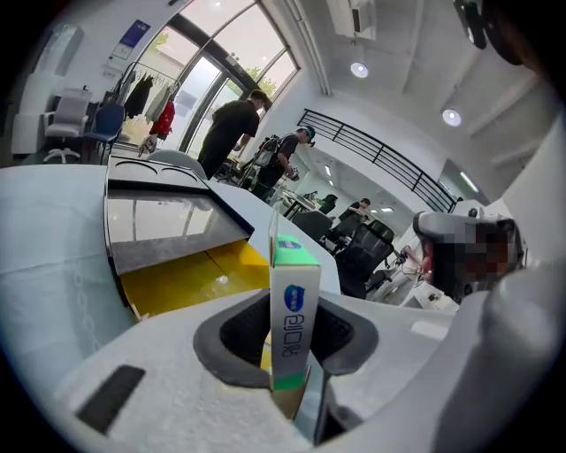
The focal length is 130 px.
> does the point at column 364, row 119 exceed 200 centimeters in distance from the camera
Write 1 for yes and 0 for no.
1
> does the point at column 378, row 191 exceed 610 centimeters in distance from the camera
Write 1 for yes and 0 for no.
0
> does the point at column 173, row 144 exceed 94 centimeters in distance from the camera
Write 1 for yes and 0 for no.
1
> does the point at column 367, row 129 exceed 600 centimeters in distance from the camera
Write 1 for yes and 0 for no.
0
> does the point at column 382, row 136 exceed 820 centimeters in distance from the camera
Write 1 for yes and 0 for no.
0
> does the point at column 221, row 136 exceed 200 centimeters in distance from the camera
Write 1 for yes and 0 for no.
0
